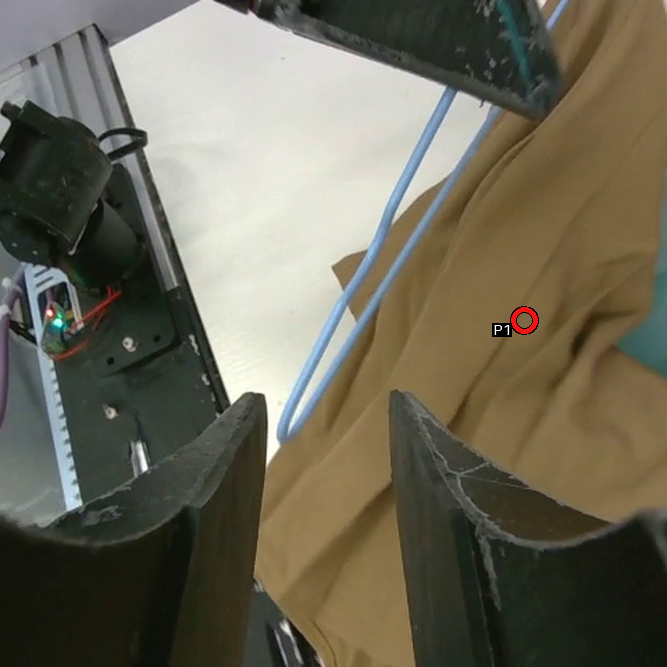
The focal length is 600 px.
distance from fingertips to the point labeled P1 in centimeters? approx 18.6 centimeters
